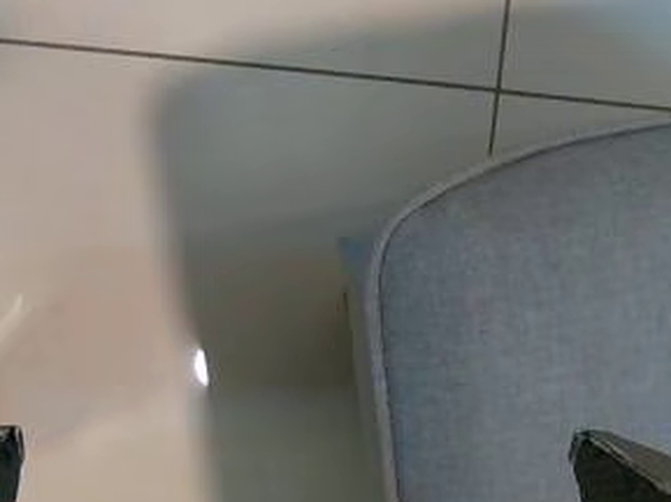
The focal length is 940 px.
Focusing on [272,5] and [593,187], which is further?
[272,5]

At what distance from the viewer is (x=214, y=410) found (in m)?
0.67

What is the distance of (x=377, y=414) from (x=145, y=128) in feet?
1.12

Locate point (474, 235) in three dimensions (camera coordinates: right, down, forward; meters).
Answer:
(0.051, -0.005, 0.363)

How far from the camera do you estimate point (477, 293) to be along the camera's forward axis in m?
0.36

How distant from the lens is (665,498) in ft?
0.31

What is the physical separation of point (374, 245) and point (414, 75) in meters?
0.35

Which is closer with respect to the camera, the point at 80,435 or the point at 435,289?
the point at 435,289

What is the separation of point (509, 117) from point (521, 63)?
0.04 m

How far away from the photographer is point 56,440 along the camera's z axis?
0.64 meters

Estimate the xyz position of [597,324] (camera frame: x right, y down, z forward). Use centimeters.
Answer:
(10.0, 2.9, 37.5)

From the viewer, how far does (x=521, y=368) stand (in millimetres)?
367

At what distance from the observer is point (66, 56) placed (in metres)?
0.62

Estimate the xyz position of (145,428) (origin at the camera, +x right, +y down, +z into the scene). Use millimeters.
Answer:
(-136, 127, 654)

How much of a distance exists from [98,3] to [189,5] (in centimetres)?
6.0

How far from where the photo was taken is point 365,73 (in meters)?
0.67

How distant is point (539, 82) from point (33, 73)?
35.9cm

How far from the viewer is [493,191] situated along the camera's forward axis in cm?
36.8

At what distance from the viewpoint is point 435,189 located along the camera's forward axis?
370mm

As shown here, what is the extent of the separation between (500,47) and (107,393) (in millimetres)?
372
